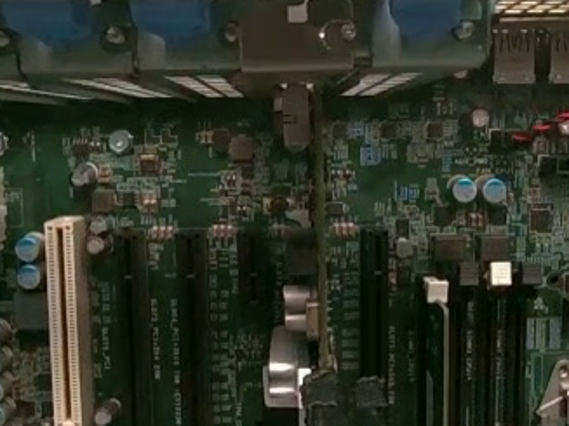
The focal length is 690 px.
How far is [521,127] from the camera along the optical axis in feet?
0.745

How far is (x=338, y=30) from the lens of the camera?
11.7cm

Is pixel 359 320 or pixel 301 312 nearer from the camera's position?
pixel 301 312

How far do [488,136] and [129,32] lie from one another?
14.6cm

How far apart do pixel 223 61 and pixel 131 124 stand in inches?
4.55

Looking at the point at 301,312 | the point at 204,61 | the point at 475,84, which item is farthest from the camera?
the point at 475,84

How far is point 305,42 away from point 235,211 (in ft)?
0.392

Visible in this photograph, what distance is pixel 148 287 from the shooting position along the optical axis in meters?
0.235

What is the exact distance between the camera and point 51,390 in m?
0.240

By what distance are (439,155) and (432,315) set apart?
0.176 ft

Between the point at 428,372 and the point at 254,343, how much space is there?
0.195ft

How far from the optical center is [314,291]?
0.175 m

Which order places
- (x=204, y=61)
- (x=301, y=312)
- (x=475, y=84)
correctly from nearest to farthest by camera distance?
(x=204, y=61), (x=301, y=312), (x=475, y=84)

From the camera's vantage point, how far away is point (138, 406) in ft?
0.784

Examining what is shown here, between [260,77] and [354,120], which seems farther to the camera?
[354,120]

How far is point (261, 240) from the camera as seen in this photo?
9.11 inches

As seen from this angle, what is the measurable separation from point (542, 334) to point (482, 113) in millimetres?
81

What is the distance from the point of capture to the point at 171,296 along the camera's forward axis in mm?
235

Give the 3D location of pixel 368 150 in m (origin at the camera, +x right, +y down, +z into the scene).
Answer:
(0.028, -0.021, 0.230)

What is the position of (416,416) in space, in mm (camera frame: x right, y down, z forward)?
(46, 71, 239)

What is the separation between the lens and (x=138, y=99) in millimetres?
226

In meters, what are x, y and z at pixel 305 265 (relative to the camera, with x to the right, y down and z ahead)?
(0.005, 0.013, 0.177)

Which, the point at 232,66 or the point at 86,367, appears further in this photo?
the point at 86,367
